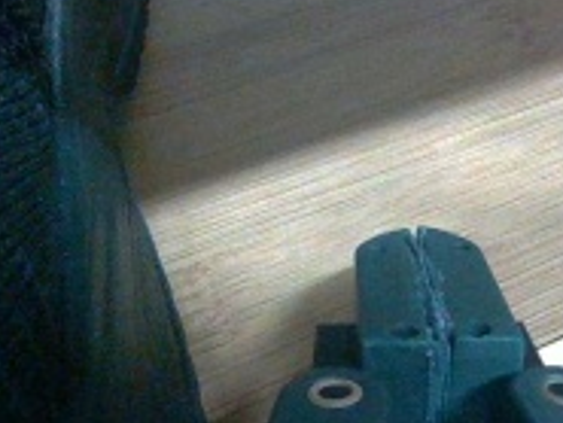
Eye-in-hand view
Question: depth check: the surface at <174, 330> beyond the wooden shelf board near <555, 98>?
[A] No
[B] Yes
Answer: [A] No

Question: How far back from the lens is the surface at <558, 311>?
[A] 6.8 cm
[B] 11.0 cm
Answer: [B] 11.0 cm

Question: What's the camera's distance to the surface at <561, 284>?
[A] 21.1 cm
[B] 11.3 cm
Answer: [B] 11.3 cm

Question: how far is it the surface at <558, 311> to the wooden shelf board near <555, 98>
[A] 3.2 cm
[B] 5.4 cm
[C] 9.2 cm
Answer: [B] 5.4 cm

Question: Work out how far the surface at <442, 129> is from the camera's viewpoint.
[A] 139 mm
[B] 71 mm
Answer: [A] 139 mm

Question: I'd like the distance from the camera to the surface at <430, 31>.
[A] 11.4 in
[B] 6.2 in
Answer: [B] 6.2 in

